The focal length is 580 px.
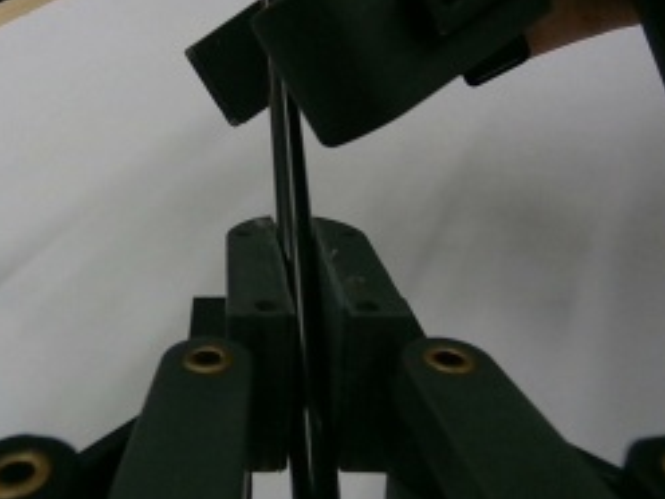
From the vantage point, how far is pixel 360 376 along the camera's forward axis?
0.259 feet

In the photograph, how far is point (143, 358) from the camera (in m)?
0.19

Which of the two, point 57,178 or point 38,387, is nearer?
point 38,387

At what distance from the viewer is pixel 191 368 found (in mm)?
67

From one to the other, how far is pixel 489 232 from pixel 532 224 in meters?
0.02

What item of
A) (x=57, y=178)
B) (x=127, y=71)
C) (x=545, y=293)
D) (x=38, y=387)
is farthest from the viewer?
(x=127, y=71)

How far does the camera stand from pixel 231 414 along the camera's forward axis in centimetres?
6.1

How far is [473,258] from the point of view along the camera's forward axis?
0.760 feet

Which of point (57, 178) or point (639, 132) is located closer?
point (57, 178)

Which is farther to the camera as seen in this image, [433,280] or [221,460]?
[433,280]

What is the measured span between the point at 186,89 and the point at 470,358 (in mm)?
287

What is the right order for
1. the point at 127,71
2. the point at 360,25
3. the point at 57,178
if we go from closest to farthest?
the point at 360,25 < the point at 57,178 < the point at 127,71

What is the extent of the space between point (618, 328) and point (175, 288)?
0.501 feet

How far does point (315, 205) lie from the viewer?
0.25 metres

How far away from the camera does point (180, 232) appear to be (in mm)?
233

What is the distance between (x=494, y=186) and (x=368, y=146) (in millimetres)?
60

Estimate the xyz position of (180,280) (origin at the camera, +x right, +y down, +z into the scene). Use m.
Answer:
(-0.057, 0.012, 0.214)

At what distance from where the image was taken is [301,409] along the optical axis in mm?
85

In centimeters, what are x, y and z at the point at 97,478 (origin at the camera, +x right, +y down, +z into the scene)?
(-2.6, 2.5, 6.1)

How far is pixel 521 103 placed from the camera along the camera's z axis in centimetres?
32.1

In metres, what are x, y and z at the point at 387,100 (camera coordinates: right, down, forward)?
(0.008, -0.021, 0.084)

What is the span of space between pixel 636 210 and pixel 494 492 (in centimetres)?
23.5

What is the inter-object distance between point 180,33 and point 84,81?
0.276 ft
